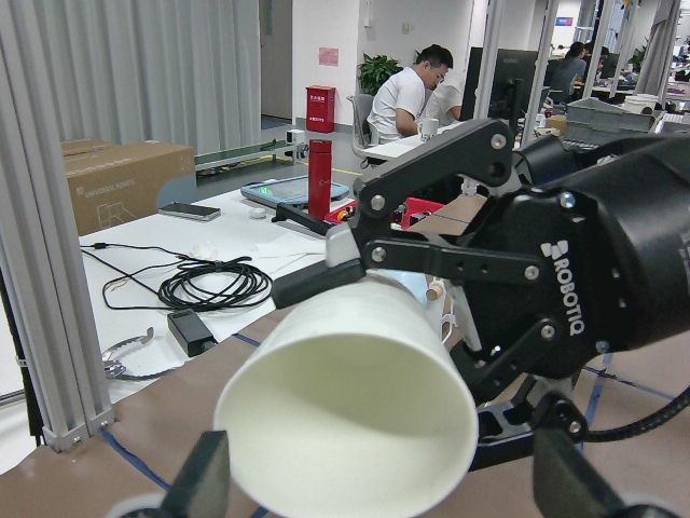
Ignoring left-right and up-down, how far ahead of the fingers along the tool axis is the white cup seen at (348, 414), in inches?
1.0
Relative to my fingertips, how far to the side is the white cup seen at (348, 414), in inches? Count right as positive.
-0.5
